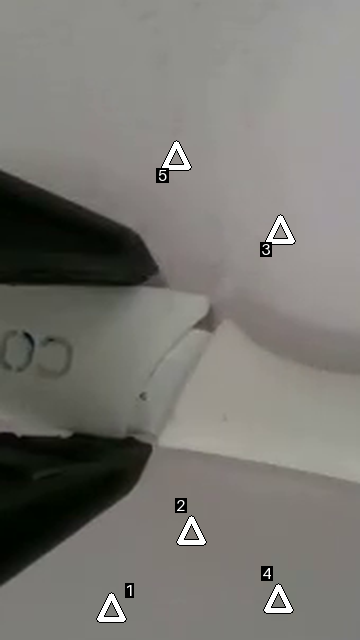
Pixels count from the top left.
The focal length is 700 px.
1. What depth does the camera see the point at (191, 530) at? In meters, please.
0.143 m
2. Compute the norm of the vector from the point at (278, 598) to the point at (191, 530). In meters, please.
0.022 m
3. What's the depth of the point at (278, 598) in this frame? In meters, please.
0.143 m
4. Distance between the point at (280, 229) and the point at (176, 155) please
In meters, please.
0.025 m
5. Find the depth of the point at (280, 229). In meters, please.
0.136 m
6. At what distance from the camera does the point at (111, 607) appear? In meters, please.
0.147 m
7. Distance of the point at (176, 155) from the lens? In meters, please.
0.137 m
